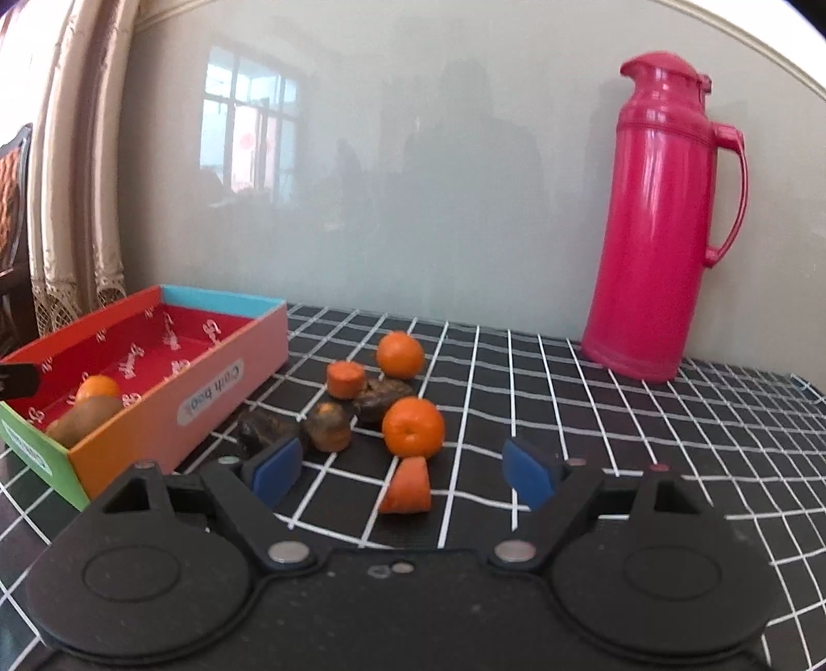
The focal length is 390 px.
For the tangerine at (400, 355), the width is 4.2 centimeters.
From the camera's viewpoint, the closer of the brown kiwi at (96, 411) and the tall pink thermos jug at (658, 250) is the brown kiwi.
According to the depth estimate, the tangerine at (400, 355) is 31.4 centimeters from the camera.
